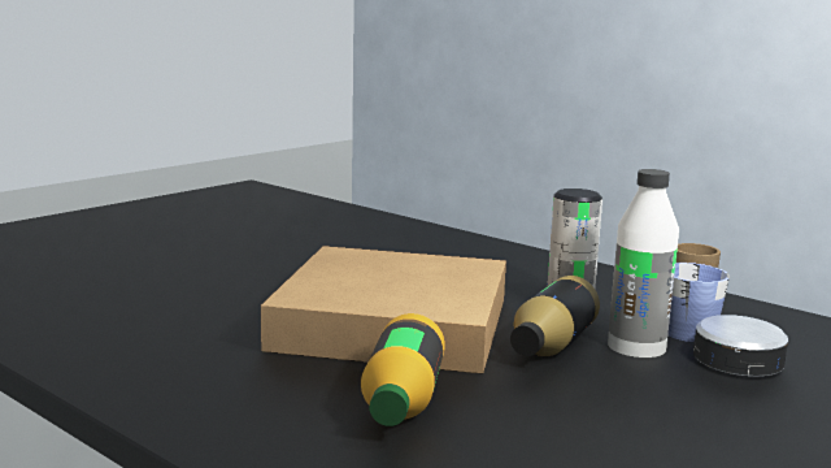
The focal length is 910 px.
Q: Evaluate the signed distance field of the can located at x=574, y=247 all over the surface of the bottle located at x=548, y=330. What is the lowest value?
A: 0.03 m.
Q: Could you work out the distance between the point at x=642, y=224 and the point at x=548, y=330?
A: 0.14 m.
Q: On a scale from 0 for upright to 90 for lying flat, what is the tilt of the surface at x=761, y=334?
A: 90 degrees.
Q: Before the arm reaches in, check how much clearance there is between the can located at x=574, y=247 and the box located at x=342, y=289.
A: 0.05 m.
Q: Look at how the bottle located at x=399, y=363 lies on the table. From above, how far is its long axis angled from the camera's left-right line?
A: 82 degrees.
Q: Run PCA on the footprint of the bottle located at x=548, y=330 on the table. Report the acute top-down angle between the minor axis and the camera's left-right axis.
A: 29 degrees.
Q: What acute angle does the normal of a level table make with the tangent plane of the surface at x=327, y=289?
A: 90 degrees.
